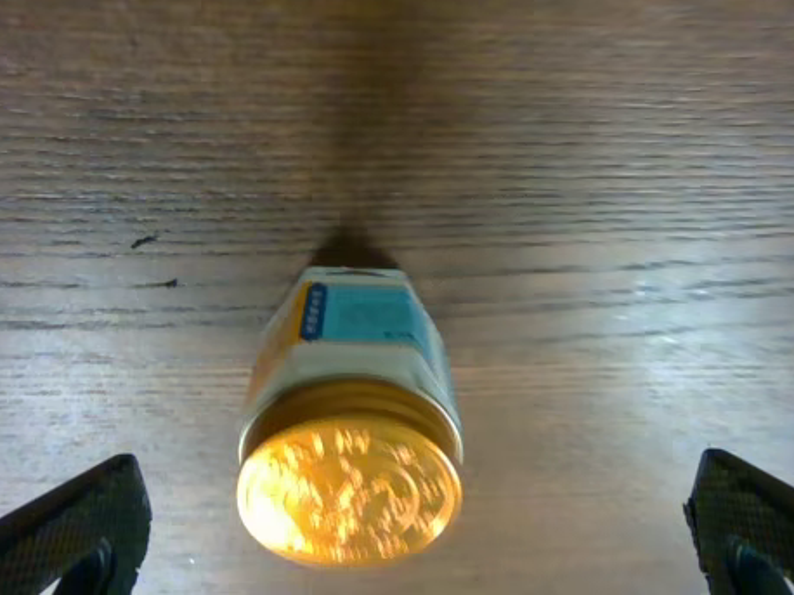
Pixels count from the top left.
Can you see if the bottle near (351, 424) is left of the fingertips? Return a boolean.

True

